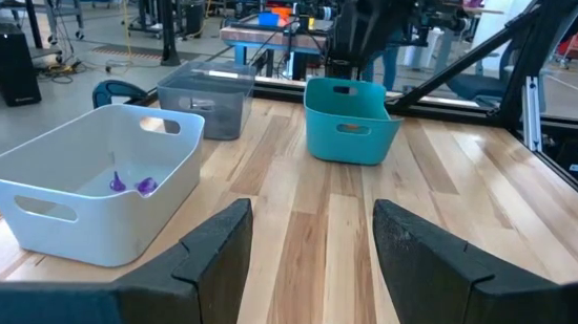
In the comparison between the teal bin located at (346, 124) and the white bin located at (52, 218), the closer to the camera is the white bin.
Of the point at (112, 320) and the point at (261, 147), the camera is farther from the point at (261, 147).
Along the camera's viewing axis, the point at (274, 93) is 770 millimeters out.
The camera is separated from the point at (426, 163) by 544 millimeters.
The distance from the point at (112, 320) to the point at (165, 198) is 327 millimeters.
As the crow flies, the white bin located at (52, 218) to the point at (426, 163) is 496 millimeters.
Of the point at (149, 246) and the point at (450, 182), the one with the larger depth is the point at (450, 182).
